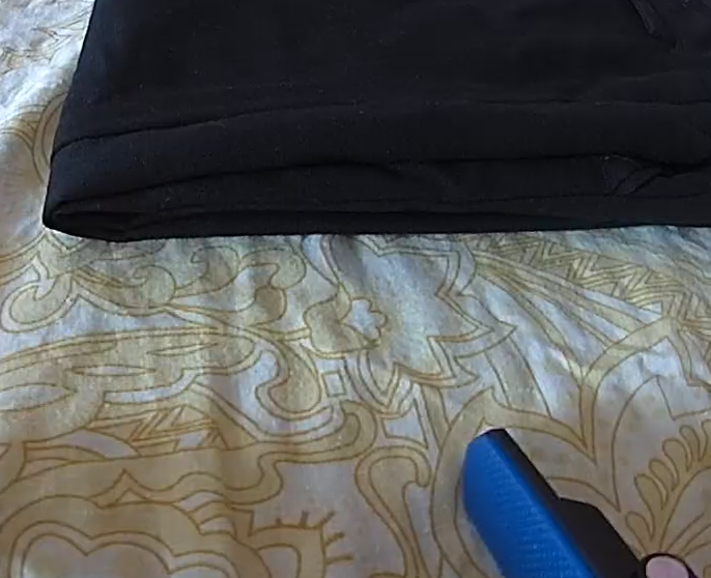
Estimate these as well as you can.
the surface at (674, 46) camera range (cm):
22.6
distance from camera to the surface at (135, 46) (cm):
16.7
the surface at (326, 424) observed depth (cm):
12.2
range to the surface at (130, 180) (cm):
13.5
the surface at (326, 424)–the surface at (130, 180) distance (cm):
6.9
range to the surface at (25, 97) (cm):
17.4
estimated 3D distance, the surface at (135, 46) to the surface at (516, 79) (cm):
11.5
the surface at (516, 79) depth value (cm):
18.4
